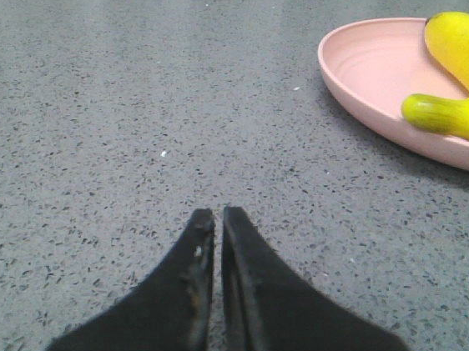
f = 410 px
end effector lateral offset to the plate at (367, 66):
Right: 11.6 cm.
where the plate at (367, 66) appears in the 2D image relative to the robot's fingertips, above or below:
Above.
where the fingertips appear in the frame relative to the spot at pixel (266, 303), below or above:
Above.
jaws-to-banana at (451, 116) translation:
Right: 10.8 cm, up: 1.5 cm, forward: 8.3 cm.
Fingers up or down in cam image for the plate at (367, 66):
Up.
